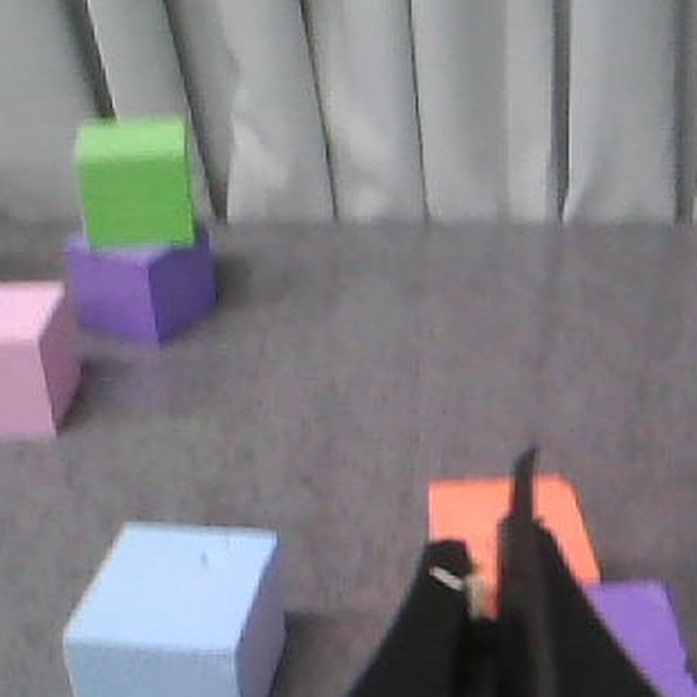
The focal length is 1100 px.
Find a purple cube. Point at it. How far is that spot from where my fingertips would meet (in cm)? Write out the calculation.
Where the fingertips would meet: at (500, 619), depth ≈ 11.7 cm
Purple cube: at (147, 291), depth ≈ 64.6 cm
Forward = object depth − fingertip depth = 64.6 − 11.7 = 52.9 cm
Right of the fingertips ≈ -19.2 cm
Down from the fingertips ≈ -4.6 cm
Total distance = √(forward² + right² + down²) = √(52.9² + (-19.2)² + (-4.6)²) = 56.5 cm
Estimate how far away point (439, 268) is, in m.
0.766
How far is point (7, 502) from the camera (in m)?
0.534
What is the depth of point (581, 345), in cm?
67.3
